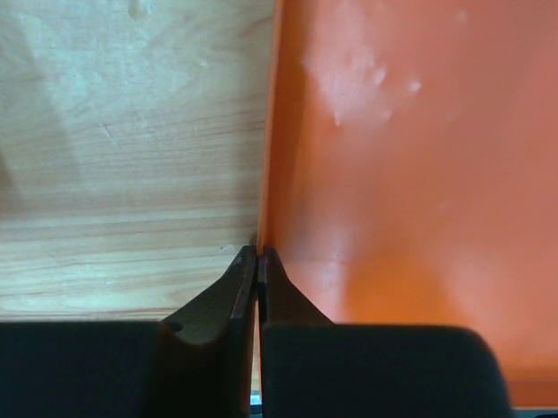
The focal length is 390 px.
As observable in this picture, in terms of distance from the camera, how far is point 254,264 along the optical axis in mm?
122

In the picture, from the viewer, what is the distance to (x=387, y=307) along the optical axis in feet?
0.582

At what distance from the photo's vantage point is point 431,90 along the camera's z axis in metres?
0.121

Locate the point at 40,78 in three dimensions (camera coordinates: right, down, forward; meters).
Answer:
(-0.069, -0.038, 0.111)

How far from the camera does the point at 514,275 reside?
0.170 metres

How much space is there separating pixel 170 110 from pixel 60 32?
0.115 ft

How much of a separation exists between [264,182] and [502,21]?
8.6 cm

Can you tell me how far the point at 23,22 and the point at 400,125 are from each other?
4.48 inches

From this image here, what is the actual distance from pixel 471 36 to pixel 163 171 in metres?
0.104

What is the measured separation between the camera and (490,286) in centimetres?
17.3

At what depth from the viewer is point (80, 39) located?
0.105 metres

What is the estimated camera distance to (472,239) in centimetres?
15.7

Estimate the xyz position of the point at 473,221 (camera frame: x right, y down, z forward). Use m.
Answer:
(0.076, 0.005, 0.152)

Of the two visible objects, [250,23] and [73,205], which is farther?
[73,205]

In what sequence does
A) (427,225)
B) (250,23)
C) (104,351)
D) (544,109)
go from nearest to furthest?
(104,351)
(250,23)
(544,109)
(427,225)

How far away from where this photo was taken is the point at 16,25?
0.336 feet

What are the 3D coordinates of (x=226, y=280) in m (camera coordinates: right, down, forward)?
(-0.014, 0.020, 0.106)

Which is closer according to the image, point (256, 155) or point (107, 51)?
point (107, 51)

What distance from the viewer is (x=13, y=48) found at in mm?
106

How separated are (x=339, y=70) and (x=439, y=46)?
0.098 feet

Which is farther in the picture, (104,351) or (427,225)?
(427,225)

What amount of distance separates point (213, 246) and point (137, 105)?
0.195 ft

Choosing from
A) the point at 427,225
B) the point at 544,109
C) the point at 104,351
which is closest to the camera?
the point at 104,351
